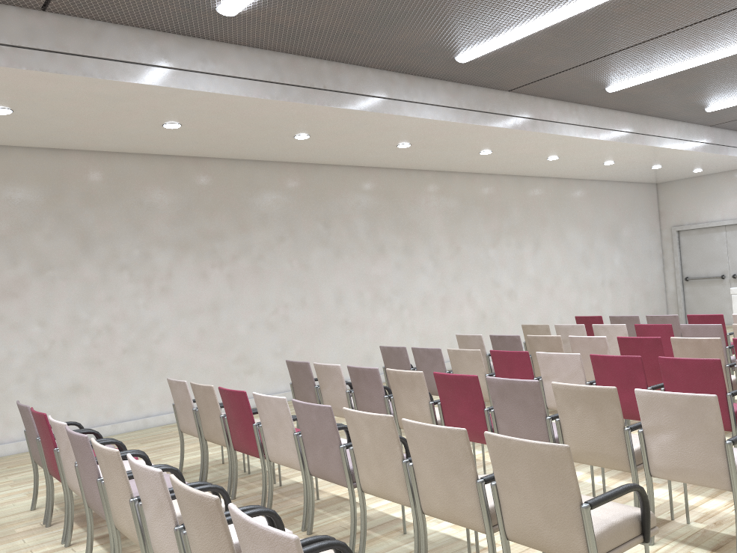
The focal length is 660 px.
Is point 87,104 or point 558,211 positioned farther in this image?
point 558,211

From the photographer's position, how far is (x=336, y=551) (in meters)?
2.55

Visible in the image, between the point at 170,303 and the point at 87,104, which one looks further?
the point at 170,303

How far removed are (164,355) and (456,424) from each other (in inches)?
195

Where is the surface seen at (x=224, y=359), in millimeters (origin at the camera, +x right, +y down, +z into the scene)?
(-1982, 1140, 9100)

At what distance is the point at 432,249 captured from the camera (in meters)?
11.6

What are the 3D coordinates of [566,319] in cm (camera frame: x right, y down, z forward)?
(410, 88, 1377)

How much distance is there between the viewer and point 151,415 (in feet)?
27.7

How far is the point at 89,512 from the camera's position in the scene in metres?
3.99

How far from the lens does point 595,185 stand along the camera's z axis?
1470 centimetres

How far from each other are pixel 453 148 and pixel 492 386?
19.4 ft

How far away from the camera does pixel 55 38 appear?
213 inches

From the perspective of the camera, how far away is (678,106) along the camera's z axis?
412 inches

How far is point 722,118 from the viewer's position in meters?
11.6

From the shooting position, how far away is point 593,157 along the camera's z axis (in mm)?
11635

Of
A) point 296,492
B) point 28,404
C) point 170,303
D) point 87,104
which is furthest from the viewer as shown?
point 170,303

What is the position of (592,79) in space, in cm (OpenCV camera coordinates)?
(289, -254, 858)

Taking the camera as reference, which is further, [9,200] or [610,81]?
[610,81]

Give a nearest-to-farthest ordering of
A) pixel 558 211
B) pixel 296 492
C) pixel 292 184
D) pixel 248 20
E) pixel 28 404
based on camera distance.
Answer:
pixel 296 492, pixel 248 20, pixel 28 404, pixel 292 184, pixel 558 211

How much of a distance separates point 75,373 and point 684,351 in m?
6.67

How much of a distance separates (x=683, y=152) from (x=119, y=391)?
33.2 feet

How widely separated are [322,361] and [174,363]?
2.31m

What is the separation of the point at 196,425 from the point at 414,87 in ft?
15.0
